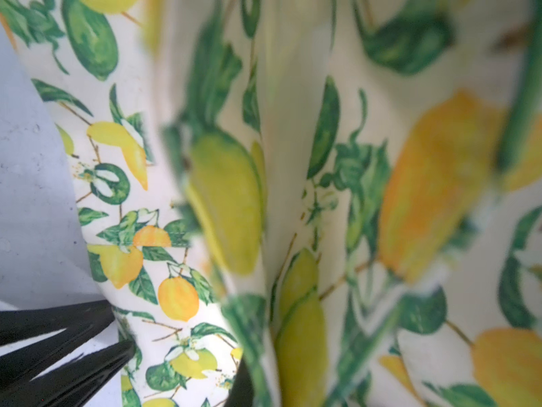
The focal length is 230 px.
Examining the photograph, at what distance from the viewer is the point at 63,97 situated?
0.110 m

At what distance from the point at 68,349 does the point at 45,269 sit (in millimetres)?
54

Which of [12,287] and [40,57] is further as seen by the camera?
[12,287]

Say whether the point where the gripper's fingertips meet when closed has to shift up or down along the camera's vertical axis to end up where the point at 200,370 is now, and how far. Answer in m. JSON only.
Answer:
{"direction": "down", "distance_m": 0.049}

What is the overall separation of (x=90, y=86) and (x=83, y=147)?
0.094ft

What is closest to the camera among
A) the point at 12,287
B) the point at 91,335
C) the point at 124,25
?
the point at 124,25

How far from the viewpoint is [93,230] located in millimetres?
127

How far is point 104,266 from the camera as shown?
0.434 ft

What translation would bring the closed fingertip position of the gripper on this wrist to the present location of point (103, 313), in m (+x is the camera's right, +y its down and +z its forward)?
(-0.092, 0.008, 0.032)

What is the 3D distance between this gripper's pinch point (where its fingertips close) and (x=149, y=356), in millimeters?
101

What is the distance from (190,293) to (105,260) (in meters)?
0.052

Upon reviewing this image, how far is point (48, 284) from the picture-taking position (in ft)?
0.460

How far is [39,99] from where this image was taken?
0.112 m

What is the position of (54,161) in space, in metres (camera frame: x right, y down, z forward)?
(-0.115, -0.021, 0.120)

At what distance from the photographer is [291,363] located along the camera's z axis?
71 millimetres

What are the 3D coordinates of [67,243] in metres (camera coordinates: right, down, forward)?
(-0.119, 0.021, 0.132)

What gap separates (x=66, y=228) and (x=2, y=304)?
0.078 meters

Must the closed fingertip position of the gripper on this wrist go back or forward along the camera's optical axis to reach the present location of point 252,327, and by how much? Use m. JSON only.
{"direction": "back", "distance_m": 0.029}

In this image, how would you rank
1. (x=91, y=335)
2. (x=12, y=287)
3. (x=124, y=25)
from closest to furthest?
(x=124, y=25), (x=91, y=335), (x=12, y=287)

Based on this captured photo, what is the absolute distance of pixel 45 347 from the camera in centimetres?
10.5

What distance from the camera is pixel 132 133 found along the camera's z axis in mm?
112

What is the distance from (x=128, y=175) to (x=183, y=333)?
93 mm

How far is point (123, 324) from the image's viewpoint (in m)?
0.141

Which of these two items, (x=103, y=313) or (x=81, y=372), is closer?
(x=81, y=372)

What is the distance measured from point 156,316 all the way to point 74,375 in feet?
0.135

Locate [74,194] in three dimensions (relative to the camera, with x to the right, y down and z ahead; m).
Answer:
(-0.107, -0.005, 0.124)
